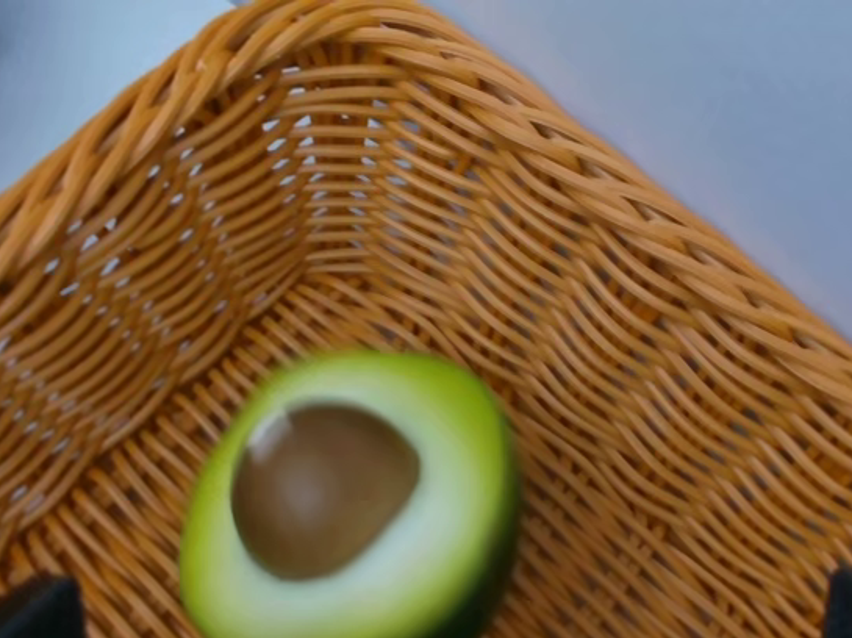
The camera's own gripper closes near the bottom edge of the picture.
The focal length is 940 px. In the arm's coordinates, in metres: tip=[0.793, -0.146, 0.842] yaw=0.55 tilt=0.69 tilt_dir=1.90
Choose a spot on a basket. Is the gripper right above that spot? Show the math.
Basket: at (330, 179)
Going straight down, the gripper lands at: (417, 630)
Gap right in the image ≈ -0.013 m
Gap up in the image ≈ 0.097 m
Image right, in the arm's axes = (cos(yaw), sin(yaw)) = (cos(0.55), sin(0.55)) = (0.853, 0.523)
Image up, in the arm's axes = (-sin(yaw), cos(yaw)) = (-0.523, 0.853)
Move = gap right × image right + gap up × image up = -0.013 × (0.853, 0.523) + 0.097 × (-0.523, 0.853) = (-0.062, 0.076) m
New position = tip + move = (0.793, -0.146) + (-0.062, 0.076) = (0.731, -0.070) m
Distance to move = √((-0.062)² + 0.076²) = 0.098 m
Lined up (within 0.02 m)? 0.098 ≥ 0.02, so no
